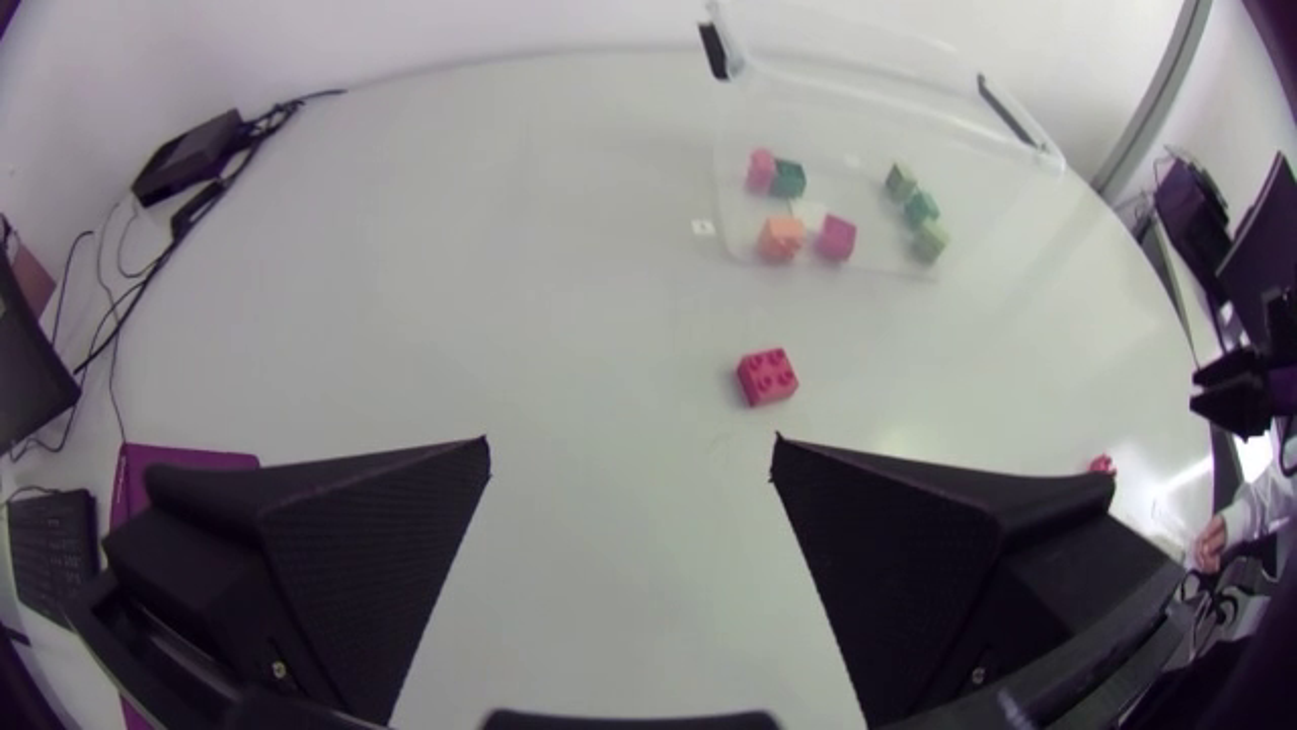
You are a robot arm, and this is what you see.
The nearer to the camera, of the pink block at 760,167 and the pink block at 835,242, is the pink block at 760,167.
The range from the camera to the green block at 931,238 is 0.319m.
